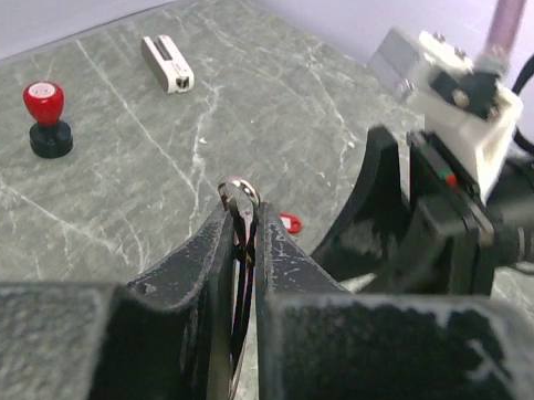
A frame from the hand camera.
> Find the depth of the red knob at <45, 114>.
Roughly 41.5 cm.
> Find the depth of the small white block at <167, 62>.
Roughly 56.3 cm.
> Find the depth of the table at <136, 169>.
Roughly 46.4 cm.
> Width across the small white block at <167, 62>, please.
4.3 cm wide.
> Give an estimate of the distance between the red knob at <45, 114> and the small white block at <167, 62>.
Around 18.9 cm, point to point.
